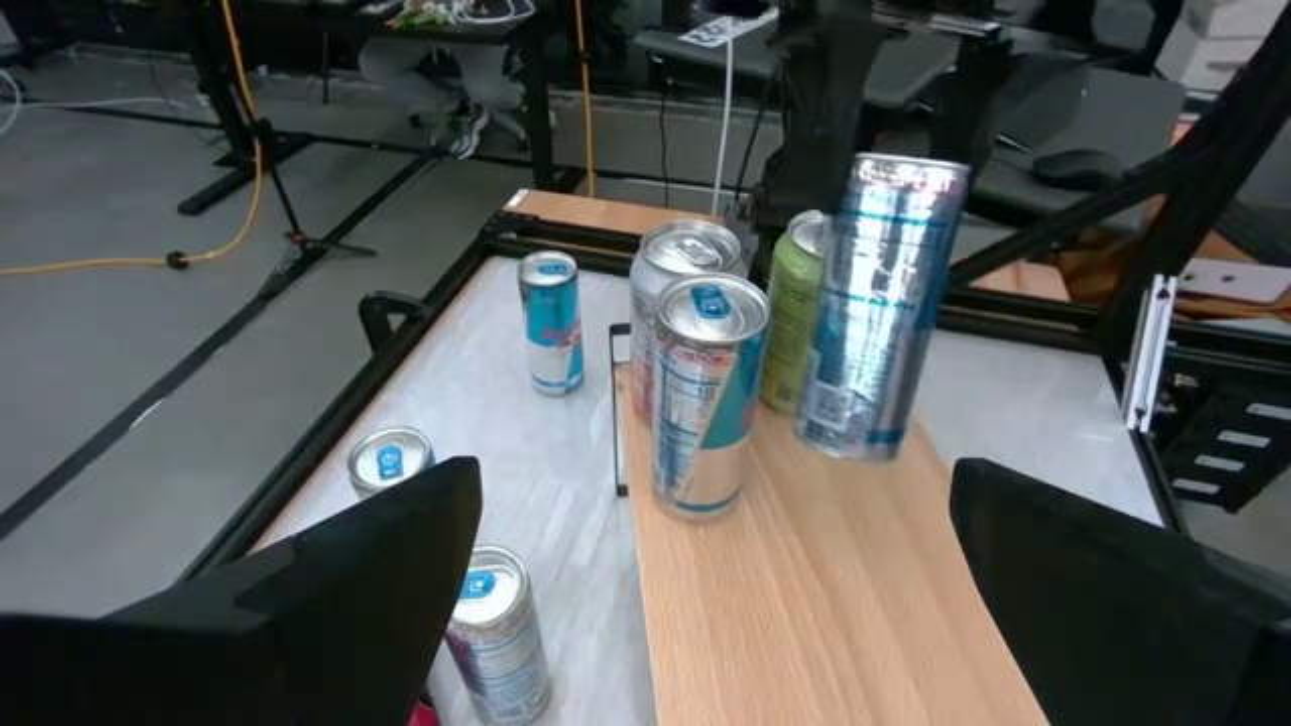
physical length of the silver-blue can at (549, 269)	0.14 m
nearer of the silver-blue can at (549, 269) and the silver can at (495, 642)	the silver can
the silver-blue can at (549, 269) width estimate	0.05 m
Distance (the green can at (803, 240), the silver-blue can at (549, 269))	0.28 m
